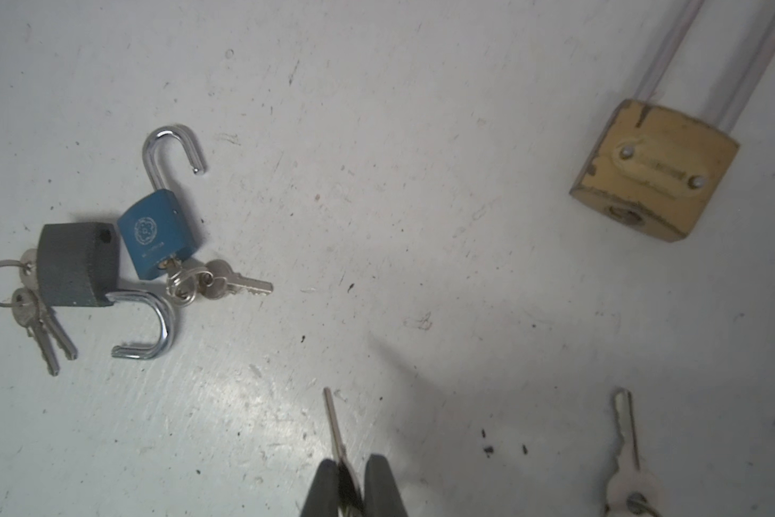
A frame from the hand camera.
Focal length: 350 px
Suppose the silver key at (x=27, y=274) and the brass padlock at (x=659, y=161) swapped spots. In the image, which side of the brass padlock at (x=659, y=161) would the silver key at (x=27, y=274) then be on: right or left?
right
Say someone nudges the small blue padlock at (x=155, y=229) straight away from the middle of the picture. Would it slide left or right?
left
Suppose the small blue padlock at (x=155, y=229) were placed in the brass padlock at (x=659, y=161)'s spot. Would it appear smaller in the camera image than it does now?
no
A tight bounding box around the brass padlock at (x=659, y=161) must grow to also include the silver key at (x=27, y=274). Which side edge has to be pushed outward, the left or right one?
left
If the image is covered over from the bottom upward, is the brass padlock at (x=659, y=161) hidden before the silver key at (x=27, y=274)?
no
What sign is the small blue padlock at (x=155, y=229)'s horizontal offset from centre if rightward counts as positive, negative or positive?
negative
